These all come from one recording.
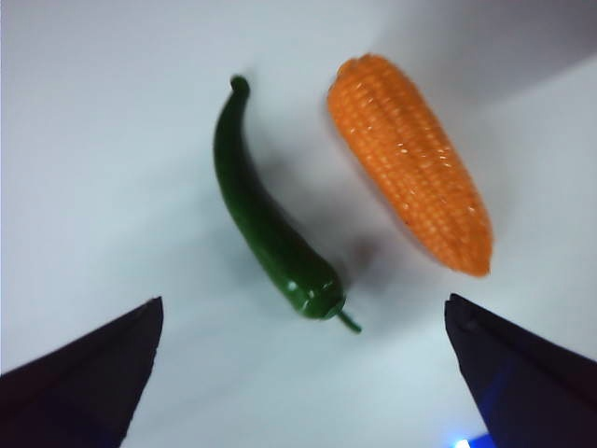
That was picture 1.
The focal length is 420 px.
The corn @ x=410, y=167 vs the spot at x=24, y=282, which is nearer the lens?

The corn @ x=410, y=167

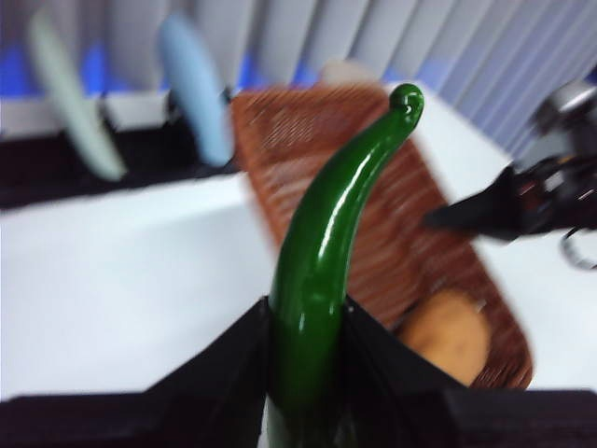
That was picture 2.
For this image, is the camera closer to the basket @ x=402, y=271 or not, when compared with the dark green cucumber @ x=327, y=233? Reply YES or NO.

NO

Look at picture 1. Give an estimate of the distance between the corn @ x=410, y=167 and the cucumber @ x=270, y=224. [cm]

Approx. 8 cm

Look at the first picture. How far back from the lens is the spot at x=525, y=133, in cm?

Approx. 26 cm

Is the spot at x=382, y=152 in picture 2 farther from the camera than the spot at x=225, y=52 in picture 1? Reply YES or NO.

NO

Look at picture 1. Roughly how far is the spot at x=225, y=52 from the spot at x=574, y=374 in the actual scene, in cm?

Approx. 29 cm

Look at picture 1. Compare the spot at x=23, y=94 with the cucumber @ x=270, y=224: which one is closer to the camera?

The cucumber @ x=270, y=224

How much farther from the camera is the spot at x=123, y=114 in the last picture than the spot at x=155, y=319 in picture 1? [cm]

56 cm

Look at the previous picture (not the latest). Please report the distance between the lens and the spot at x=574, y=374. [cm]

Approx. 8 cm

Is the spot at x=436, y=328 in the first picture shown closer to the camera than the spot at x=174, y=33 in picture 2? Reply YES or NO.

YES

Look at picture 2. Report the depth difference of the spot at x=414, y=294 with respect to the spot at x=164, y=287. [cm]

Approx. -11 cm

